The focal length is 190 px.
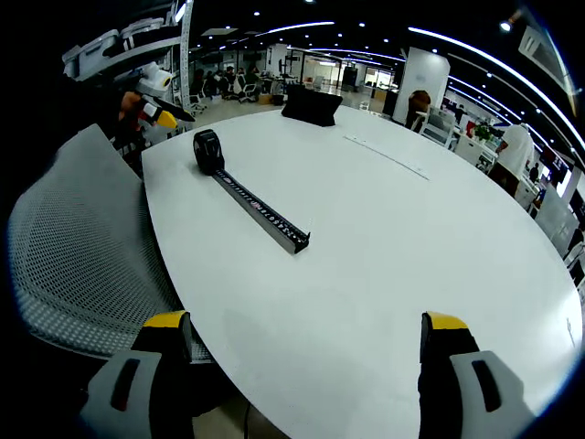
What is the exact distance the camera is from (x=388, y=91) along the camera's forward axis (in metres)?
4.291

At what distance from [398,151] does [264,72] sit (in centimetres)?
566.0

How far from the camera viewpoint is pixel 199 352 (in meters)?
0.145

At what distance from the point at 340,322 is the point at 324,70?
22.280ft

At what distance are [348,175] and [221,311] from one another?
354mm

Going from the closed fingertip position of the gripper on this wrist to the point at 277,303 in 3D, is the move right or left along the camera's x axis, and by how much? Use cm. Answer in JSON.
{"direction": "left", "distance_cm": 2.9}

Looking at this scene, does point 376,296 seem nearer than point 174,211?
Yes

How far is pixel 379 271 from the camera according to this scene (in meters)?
0.237

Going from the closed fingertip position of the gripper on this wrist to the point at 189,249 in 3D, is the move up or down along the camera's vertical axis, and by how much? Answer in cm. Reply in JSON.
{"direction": "up", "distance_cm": 2.8}

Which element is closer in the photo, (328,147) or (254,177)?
(254,177)

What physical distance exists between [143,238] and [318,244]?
28.6cm

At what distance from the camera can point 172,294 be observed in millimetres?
201

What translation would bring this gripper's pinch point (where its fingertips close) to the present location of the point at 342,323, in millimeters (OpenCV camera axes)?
(41, 44, 60)

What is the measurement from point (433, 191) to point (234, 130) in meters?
0.635

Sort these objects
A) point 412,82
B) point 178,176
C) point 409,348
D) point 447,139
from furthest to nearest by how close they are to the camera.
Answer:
point 412,82, point 447,139, point 178,176, point 409,348

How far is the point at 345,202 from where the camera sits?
0.332 m

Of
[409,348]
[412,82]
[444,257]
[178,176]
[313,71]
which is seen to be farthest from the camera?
[313,71]

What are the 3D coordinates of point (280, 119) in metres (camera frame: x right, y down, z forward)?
(-0.080, -0.423, 0.694)

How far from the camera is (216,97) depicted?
13.834 feet

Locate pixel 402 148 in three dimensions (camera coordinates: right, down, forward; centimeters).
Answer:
(38.0, -28.2, 60.8)

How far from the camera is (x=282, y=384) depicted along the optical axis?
0.135 m

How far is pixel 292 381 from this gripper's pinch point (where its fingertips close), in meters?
0.087

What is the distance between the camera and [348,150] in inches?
20.07

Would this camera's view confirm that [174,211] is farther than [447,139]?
No

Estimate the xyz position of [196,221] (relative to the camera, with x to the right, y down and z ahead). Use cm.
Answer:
(-16.2, -0.5, 27.1)

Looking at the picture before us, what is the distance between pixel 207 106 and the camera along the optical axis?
412.9cm

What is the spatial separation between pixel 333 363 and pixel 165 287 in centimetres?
22.6
